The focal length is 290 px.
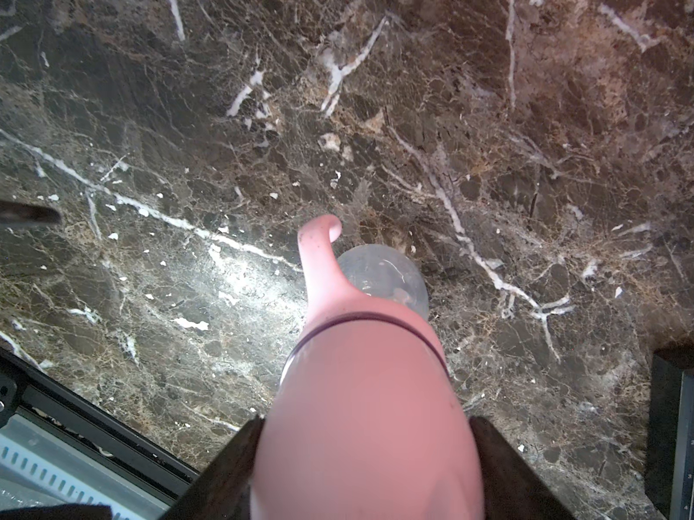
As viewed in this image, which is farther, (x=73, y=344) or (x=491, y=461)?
(x=73, y=344)

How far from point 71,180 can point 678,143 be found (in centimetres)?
46.3

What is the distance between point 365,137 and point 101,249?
9.50 inches

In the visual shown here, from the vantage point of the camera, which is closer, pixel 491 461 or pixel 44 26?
pixel 491 461

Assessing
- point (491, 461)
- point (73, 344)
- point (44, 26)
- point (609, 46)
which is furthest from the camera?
point (73, 344)

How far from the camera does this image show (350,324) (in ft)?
0.317

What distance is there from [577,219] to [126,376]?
41.7cm

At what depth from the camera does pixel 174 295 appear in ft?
0.871

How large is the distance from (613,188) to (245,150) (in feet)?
0.914

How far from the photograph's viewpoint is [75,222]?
259 mm

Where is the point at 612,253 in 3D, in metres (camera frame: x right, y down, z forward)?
(0.209, -0.005, 0.218)

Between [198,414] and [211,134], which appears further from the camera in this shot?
[198,414]

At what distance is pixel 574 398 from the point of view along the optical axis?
0.811 ft

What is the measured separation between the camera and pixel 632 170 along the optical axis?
0.204 metres

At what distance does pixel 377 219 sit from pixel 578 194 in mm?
152

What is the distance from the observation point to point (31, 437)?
0.316m

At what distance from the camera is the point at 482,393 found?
0.255 m

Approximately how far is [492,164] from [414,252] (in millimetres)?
84

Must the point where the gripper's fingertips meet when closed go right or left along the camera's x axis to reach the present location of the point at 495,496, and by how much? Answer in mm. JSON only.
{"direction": "right", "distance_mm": 30}

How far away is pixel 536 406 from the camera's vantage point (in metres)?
0.253

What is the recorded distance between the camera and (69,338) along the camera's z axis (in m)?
0.287

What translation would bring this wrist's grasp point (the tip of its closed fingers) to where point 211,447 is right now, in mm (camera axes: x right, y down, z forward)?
(-143, 125, 206)

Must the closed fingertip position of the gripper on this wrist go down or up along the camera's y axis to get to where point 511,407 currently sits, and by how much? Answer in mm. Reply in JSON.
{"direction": "down", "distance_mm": 73}

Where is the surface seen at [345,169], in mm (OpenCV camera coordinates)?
(-1, -64, 226)

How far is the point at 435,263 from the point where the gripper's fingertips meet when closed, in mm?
164

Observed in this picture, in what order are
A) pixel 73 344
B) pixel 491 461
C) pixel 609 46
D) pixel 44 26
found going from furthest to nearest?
1. pixel 73 344
2. pixel 44 26
3. pixel 609 46
4. pixel 491 461

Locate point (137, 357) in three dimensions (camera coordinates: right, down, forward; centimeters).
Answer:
(-19.6, 8.6, 28.4)
